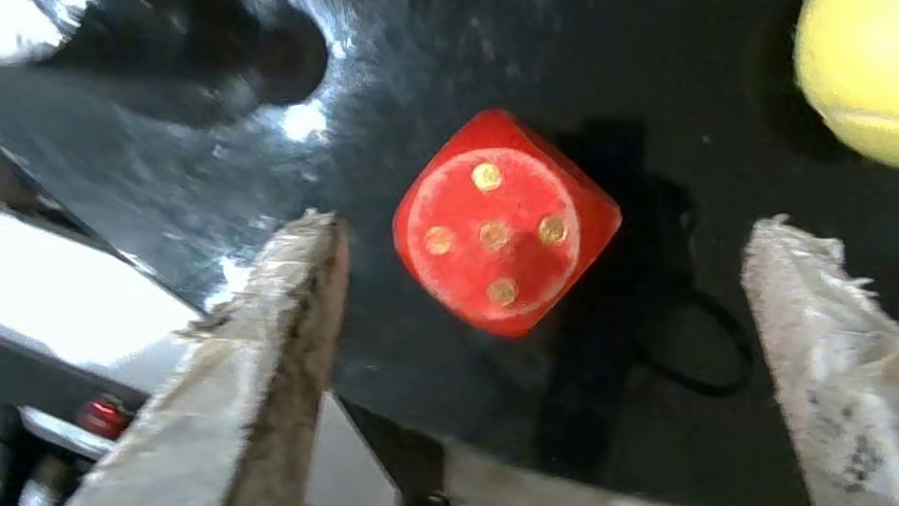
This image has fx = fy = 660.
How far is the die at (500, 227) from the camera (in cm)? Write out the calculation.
True size: about 5.0 cm
Edges: (427, 165), (572, 288)
Apparent size = sqrt((572 - 427)^2 + (288 - 165)^2) = 190 px
Distance = focal length * true size / apparent size = 660 * 5.0 / 190 = 17.4 cm
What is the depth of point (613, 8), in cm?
20.8
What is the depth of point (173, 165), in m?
0.243
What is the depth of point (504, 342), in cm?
23.2
